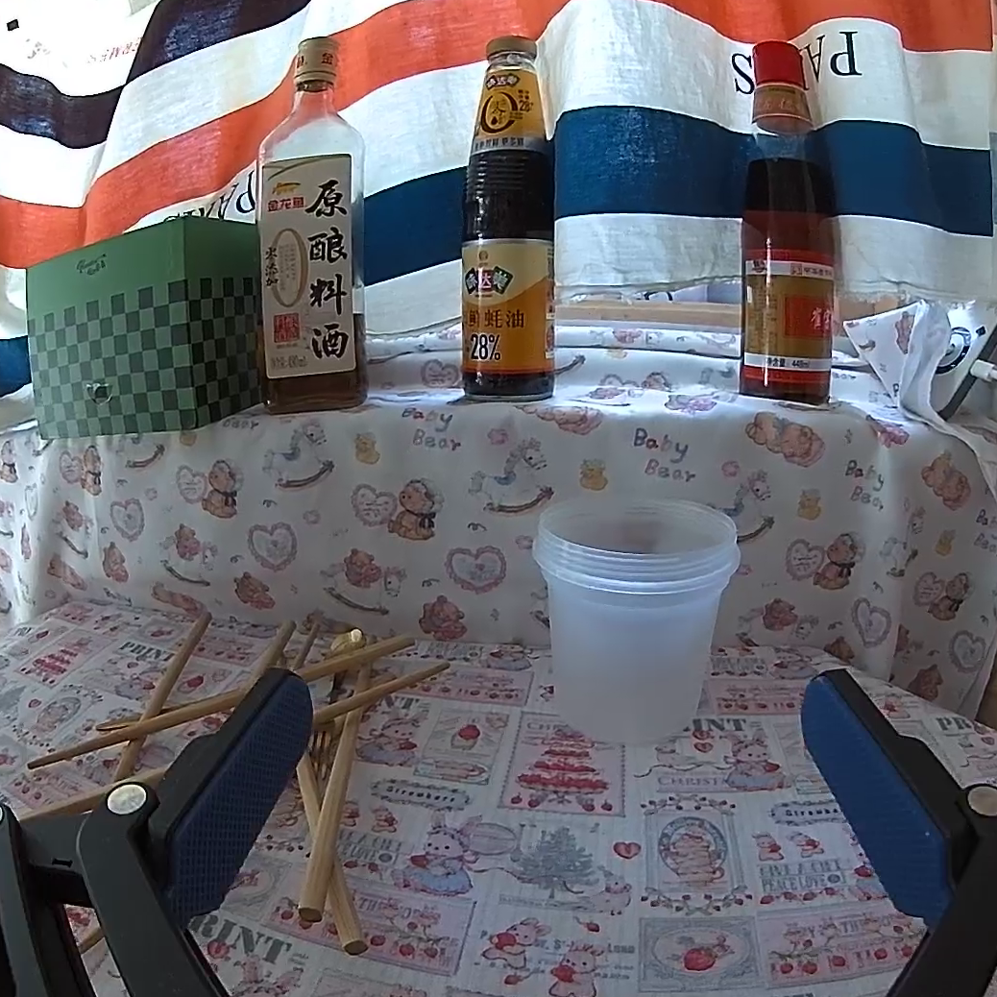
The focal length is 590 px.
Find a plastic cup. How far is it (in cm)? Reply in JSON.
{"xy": [641, 576], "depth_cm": 24.0}
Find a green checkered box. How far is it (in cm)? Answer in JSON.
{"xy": [144, 325], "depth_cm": 29.0}
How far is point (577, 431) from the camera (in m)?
0.327
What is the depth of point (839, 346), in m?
0.437
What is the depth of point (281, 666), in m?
0.332
